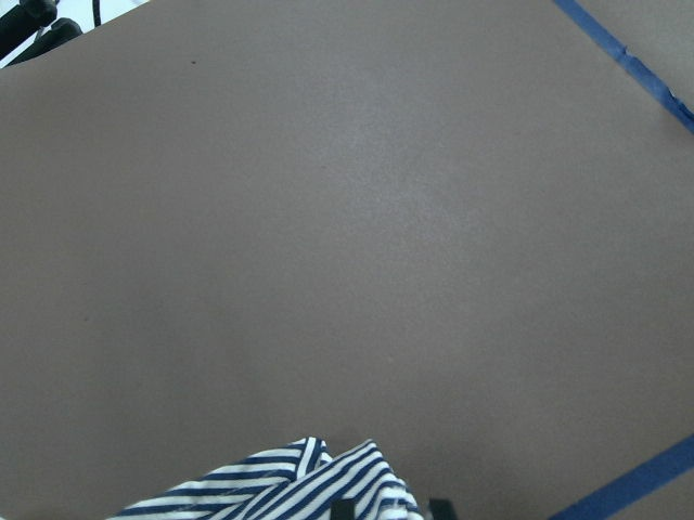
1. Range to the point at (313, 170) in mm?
Close to 283 millimeters.
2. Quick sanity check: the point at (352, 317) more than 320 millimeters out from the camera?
no
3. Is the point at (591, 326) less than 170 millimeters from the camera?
no
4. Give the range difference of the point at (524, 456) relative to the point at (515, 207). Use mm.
-45 millimeters.
